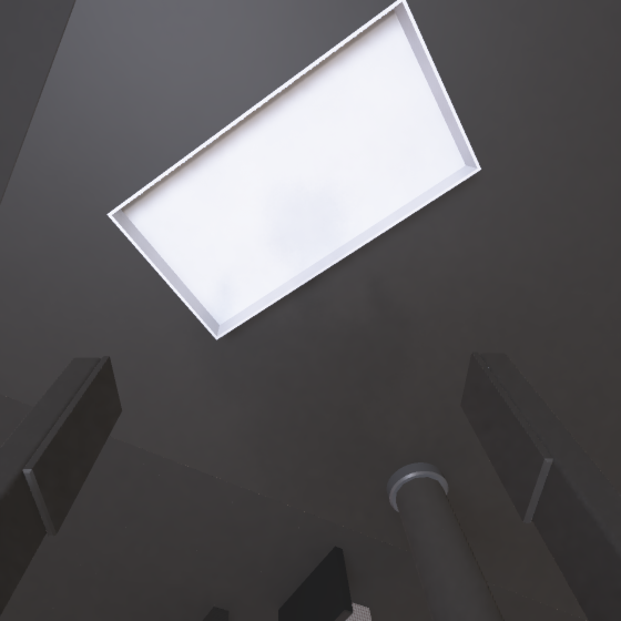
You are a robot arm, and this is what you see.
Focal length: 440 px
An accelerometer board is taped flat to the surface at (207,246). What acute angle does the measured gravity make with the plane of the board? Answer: 90°
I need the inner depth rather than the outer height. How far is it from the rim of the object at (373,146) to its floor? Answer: 3.0 centimetres
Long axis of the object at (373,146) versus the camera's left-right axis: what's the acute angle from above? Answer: 33°
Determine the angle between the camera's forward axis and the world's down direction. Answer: 25°
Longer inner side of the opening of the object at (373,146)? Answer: 33.1 centimetres
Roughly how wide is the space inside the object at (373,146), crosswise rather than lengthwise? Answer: 16.7 centimetres
